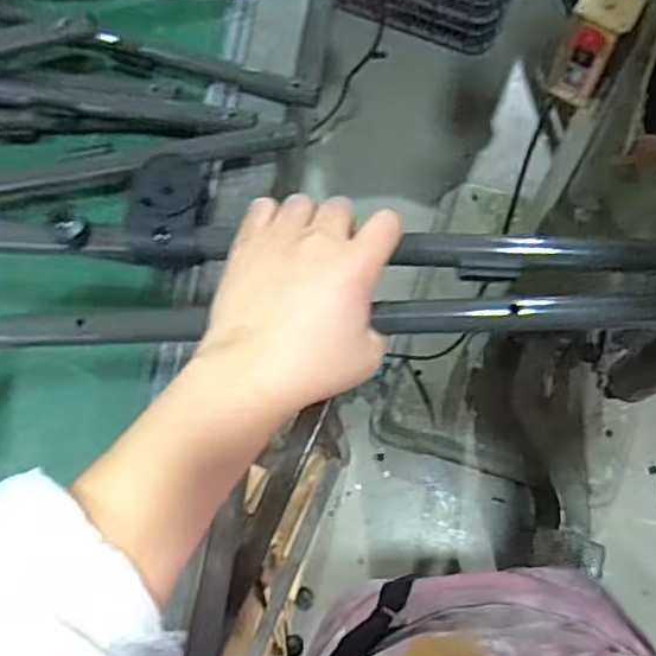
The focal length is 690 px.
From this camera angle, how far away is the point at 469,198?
140.7cm

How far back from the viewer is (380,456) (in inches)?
52.97

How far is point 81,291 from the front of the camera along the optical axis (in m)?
0.583

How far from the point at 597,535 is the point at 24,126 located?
1.150m

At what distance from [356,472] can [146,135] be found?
88.7 cm

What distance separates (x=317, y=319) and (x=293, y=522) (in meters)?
0.990

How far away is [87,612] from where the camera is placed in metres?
0.280

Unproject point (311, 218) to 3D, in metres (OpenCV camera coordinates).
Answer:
(-0.008, -0.056, 0.372)

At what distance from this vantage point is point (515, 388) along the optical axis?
4.070ft

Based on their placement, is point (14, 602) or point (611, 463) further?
point (611, 463)

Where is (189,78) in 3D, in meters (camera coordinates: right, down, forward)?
(-0.116, -0.208, 0.622)

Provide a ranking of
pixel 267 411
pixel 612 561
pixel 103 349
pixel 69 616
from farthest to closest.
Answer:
pixel 612 561 > pixel 103 349 > pixel 267 411 > pixel 69 616

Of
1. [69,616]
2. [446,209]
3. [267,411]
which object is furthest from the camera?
[446,209]

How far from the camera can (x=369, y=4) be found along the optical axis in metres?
1.501

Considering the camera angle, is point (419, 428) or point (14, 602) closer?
point (14, 602)

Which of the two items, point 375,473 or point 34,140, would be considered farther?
point 375,473

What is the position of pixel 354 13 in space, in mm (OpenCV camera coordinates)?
(60, -655, 1527)

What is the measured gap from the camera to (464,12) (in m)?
1.493

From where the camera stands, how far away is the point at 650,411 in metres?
1.312

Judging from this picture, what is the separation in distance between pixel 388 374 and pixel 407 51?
2.381 ft

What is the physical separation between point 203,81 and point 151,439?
15.76 inches

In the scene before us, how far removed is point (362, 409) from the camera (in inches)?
53.76

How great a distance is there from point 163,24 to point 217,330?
0.402 metres
